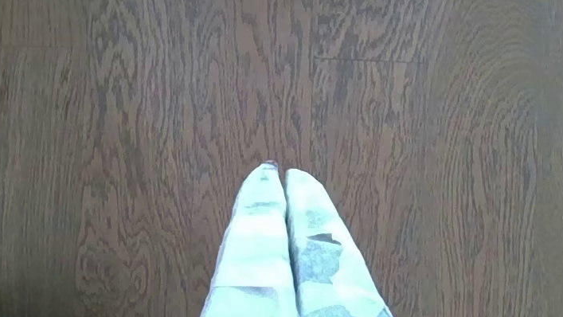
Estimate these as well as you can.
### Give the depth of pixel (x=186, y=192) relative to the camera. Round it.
It's about 57 cm away.

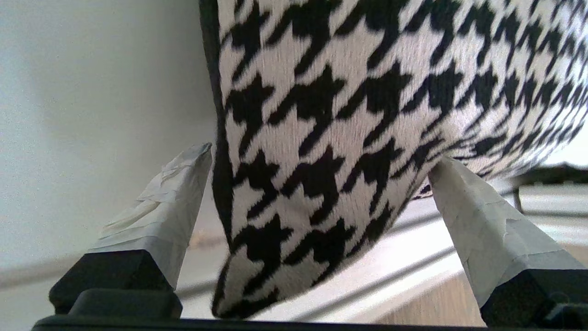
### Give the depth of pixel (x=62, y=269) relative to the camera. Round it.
It's about 14 cm away.

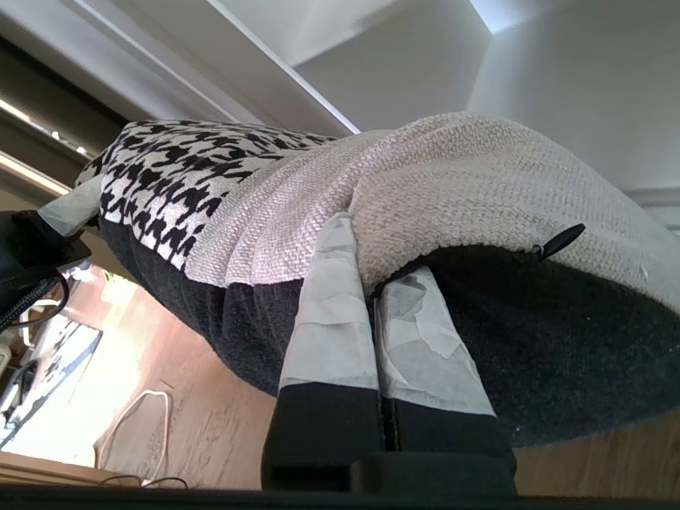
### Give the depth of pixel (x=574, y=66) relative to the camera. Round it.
It's about 63 cm away.

